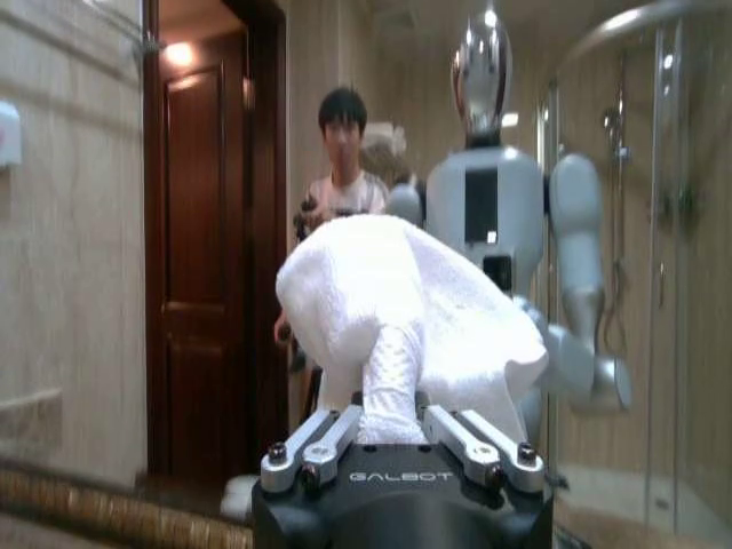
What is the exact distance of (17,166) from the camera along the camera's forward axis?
85.9cm

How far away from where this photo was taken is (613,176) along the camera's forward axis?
2.338 m

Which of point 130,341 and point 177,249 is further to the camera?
point 177,249

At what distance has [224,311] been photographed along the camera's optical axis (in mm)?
1940

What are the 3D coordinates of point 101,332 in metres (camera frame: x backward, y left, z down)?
(-1.053, 0.774, 0.122)

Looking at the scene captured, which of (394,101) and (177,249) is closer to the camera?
(177,249)

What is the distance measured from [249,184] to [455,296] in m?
1.829

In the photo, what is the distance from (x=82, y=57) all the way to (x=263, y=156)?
0.919 metres

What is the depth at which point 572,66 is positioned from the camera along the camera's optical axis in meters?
2.021

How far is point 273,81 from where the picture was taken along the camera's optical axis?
1867 mm

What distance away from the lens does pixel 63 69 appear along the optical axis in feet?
3.108

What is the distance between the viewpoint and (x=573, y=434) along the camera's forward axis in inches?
91.98

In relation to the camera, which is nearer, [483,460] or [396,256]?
[483,460]

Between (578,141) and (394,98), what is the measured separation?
1.276 metres

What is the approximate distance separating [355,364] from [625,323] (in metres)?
2.629

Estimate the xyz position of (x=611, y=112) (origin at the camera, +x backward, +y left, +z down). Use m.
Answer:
(-2.334, -1.503, -0.766)

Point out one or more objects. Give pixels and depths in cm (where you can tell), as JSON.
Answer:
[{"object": "towel", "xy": [399, 297], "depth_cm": 19.7}, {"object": "mirror", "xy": [92, 229]}]

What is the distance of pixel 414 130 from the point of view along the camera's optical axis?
2.754 meters
